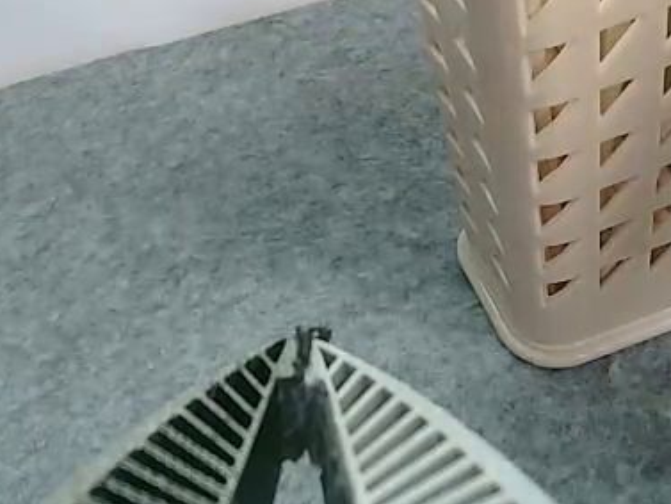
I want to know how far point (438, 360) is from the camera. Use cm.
26.4 cm
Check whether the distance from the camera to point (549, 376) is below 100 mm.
no
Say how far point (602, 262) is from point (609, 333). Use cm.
3.3 cm
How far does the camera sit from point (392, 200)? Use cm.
32.4 cm
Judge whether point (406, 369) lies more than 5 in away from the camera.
yes
